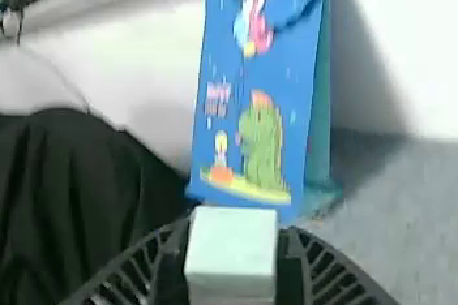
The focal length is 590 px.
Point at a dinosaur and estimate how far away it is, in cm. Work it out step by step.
Position in the image: (261, 146)
Endpoints: (257, 91), (264, 187)
Apparent size = √((264 - 257)² + (187 - 91)²) = 96 px
Real size ≈ 10.2 cm
Depth = focal length × real size / apparent size = 590 × 10.2 / 96 = 62.7 cm
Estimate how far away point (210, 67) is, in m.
0.690
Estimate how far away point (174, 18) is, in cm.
82.2
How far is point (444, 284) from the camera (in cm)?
41.3
